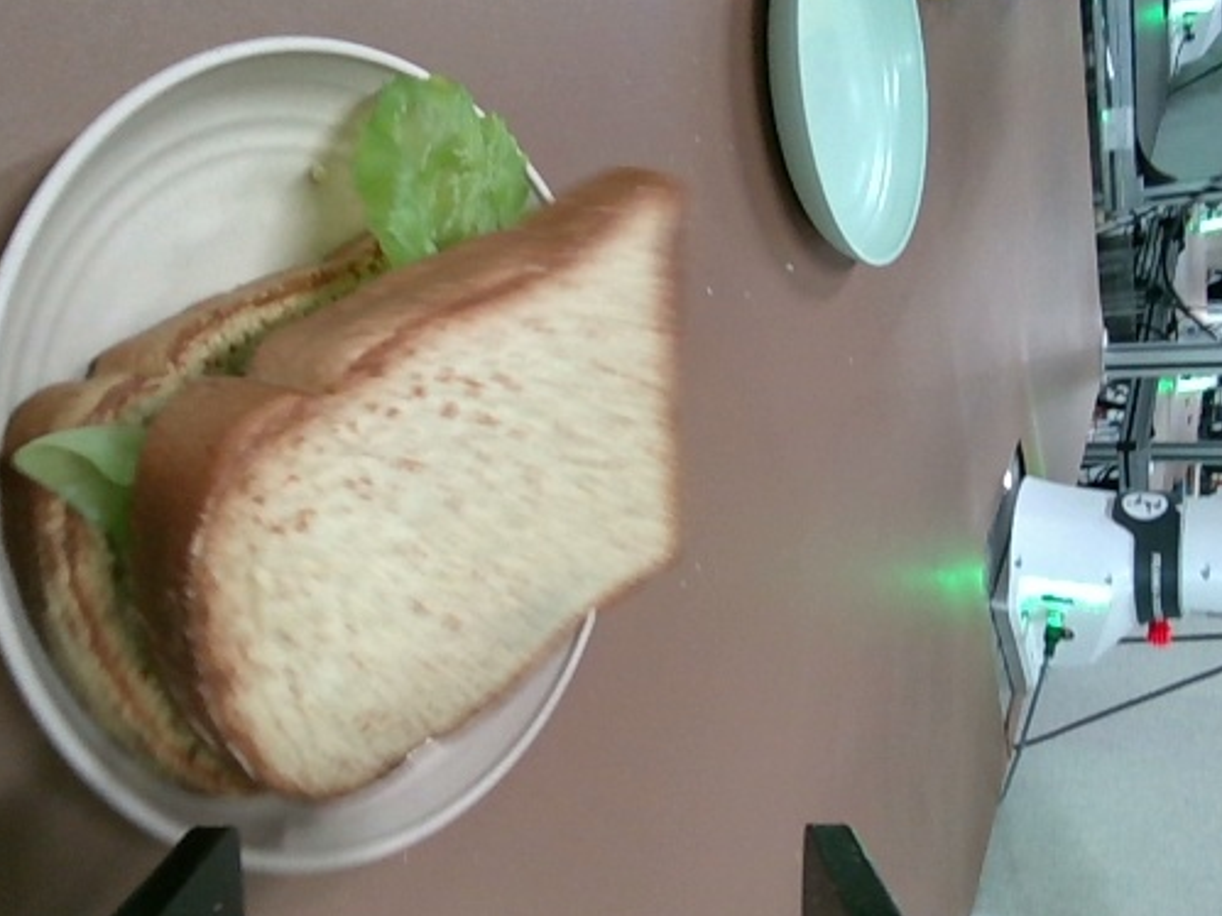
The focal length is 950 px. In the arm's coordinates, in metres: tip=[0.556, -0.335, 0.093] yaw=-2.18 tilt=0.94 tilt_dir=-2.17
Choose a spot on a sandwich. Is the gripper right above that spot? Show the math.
Sandwich: pixel (385, 461)
Where the gripper would land: (312, 772)
Offset right in the image ~ 0.009 m
Offset up in the image ~ 0.065 m
Image right, in the arm's axes = (cos(yaw), sin(yaw)) = (cos(-2.18), sin(-2.18)) = (-0.572, -0.820)
Image up, in the arm's axes = (-sin(yaw), cos(yaw)) = (0.820, -0.572)
Move = offset right * image right + offset up * image up = 0.009 * (-0.572, -0.820) + 0.065 * (0.820, -0.572) = (0.048, -0.045) m
Target = tip + move = (0.556, -0.335) + (0.048, -0.045) = (0.604, -0.380) m
Length of the move = sqrt(0.048**2 + (-0.045)**2) = 0.066 m
Lined up (within 0.02 m)? 0.066 >= 0.02, so no
